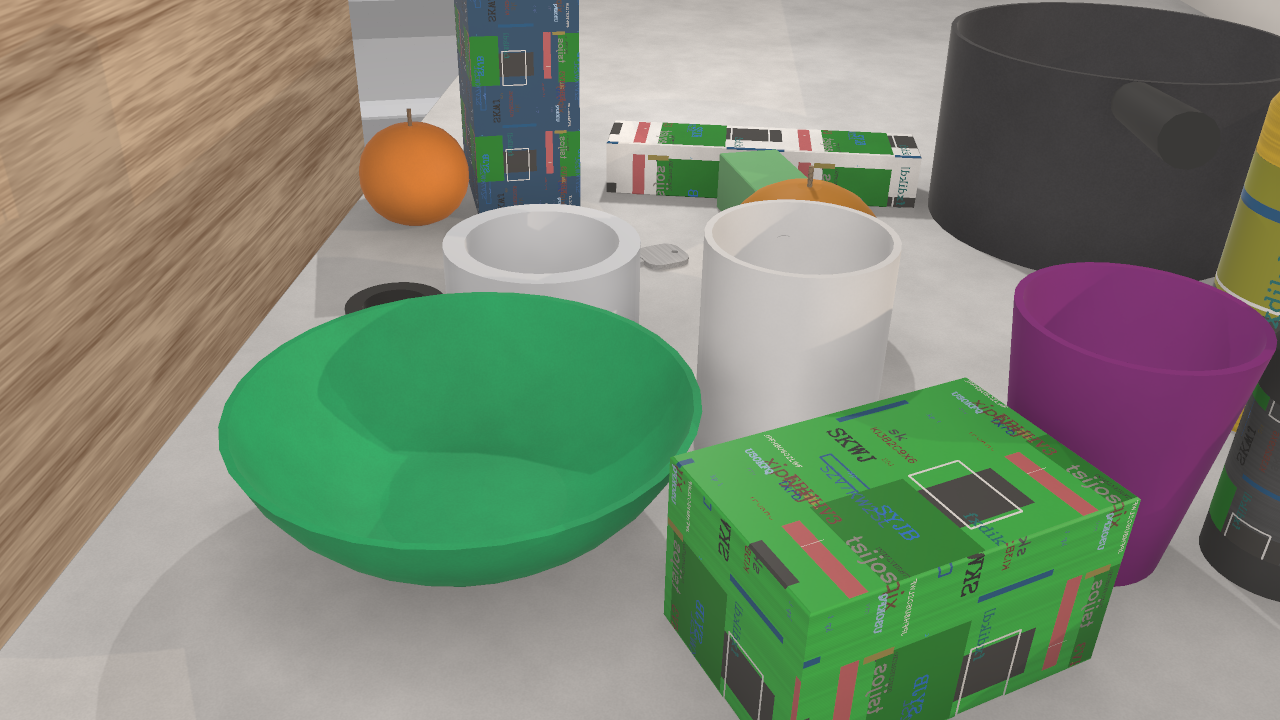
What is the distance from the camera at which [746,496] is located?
1.052 feet

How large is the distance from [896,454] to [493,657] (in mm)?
147

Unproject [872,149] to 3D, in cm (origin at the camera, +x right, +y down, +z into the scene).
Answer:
(15.0, -13.6, 69.5)

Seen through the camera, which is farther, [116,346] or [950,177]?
[116,346]

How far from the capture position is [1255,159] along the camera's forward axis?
1.478ft

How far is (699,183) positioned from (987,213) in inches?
7.24

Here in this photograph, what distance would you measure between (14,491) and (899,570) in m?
0.744

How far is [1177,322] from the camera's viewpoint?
39.5cm

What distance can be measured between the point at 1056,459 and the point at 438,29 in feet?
13.199

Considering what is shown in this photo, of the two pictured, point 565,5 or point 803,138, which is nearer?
point 565,5

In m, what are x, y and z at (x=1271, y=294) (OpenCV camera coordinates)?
(0.264, -0.027, 0.449)

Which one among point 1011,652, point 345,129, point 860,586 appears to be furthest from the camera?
point 345,129

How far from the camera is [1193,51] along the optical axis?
70.1 centimetres

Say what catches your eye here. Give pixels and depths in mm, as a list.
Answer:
- mug [791, 320]: 392 mm
- box [700, 149]: 696 mm

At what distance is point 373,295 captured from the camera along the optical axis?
53.8 centimetres

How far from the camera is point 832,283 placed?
0.384 meters

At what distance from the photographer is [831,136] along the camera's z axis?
717 millimetres

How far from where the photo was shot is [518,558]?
13.16 inches
